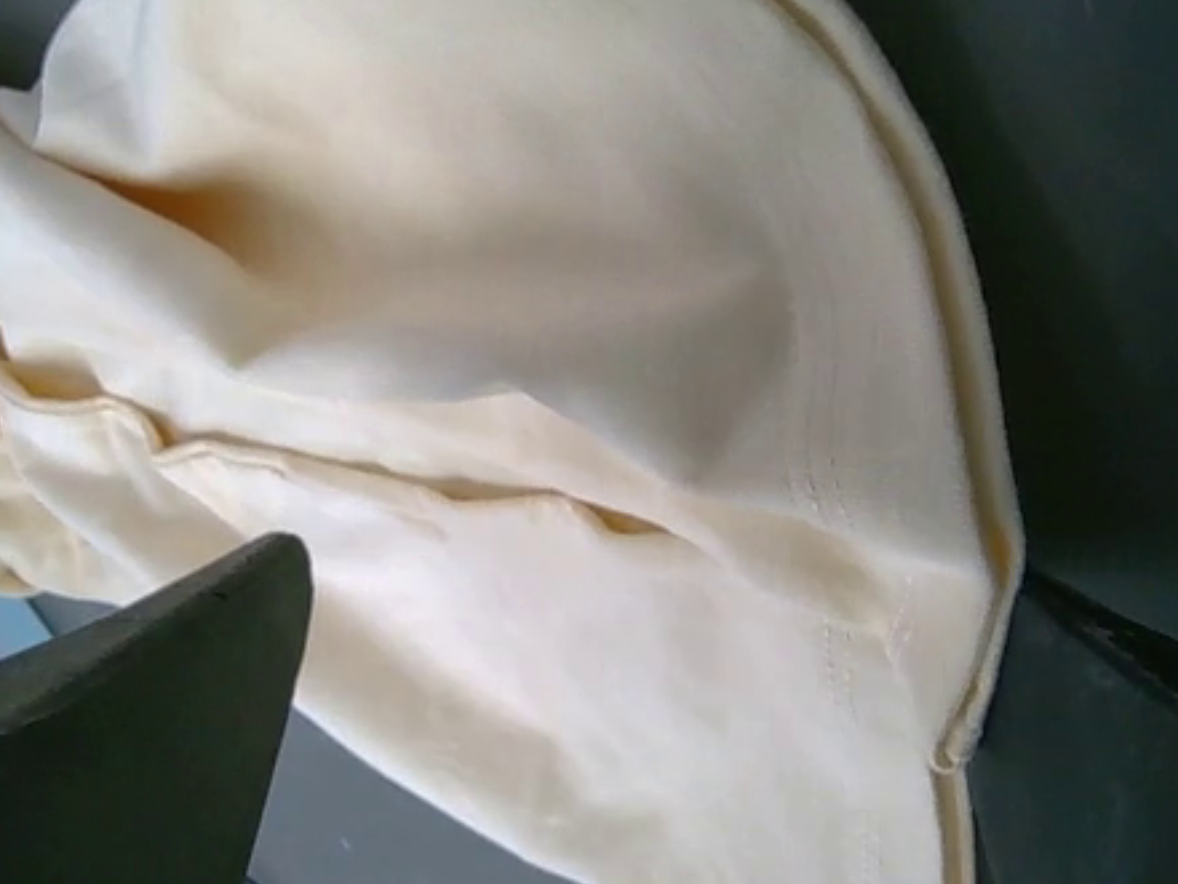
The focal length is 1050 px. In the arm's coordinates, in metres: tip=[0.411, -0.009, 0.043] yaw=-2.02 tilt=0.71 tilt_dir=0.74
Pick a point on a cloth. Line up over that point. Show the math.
Cloth: at (460, 217)
Spot straight below the gripper: (711, 478)
Error right in the image: about -0.055 m
Error up in the image: about 0.027 m
Image right, in the arm's axes = (cos(yaw), sin(yaw)) = (cos(-2.02), sin(-2.02)) = (-0.434, -0.901)
Image up, in the arm's axes = (-sin(yaw), cos(yaw)) = (0.901, -0.434)
Move = error right * image right + error up * image up = -0.055 * (-0.434, -0.901) + 0.027 * (0.901, -0.434) = (0.048, 0.038) m
Goal = tip + move = (0.411, -0.009) + (0.048, 0.038) = (0.459, 0.029) m
Distance to move = sqrt(0.048^2 + 0.038^2) = 0.061 m
Lined up before moving (within 0.02 m)? 0.061 >= 0.02, so no
